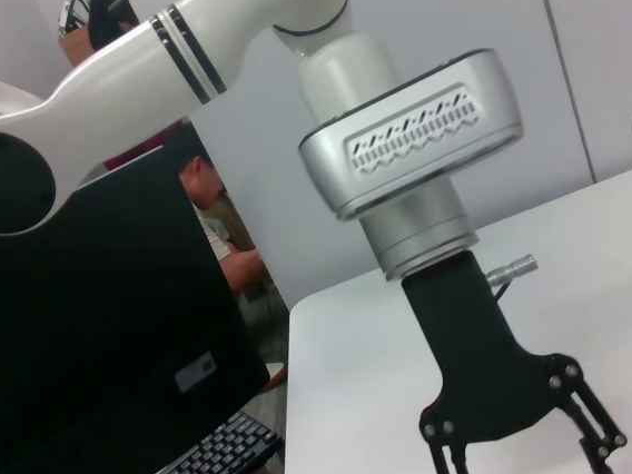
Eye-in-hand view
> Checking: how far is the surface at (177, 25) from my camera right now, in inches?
14.6
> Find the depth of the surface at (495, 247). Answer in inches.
28.0
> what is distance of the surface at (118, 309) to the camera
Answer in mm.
729
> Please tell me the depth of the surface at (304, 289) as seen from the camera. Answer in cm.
86.7
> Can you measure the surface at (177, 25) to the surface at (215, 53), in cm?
2.5
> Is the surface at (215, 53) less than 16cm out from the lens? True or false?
False.
